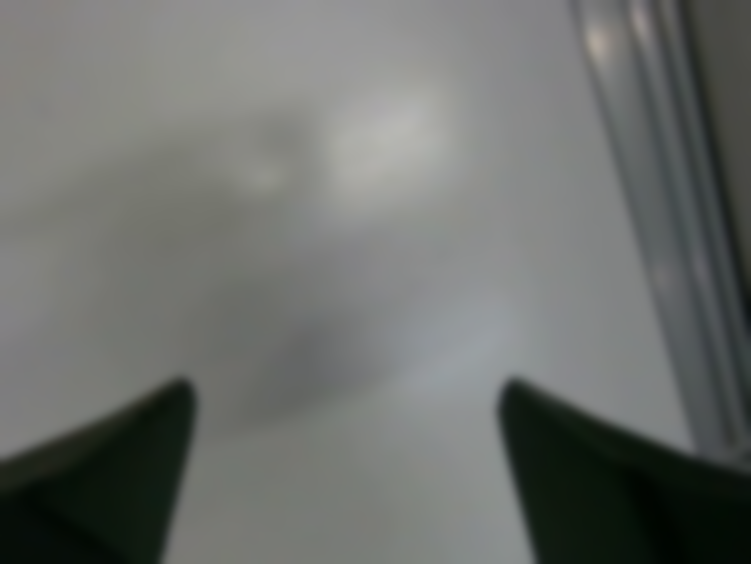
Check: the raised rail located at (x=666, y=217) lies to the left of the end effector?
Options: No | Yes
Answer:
No
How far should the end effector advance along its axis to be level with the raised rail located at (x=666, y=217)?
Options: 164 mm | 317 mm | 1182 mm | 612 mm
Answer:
164 mm
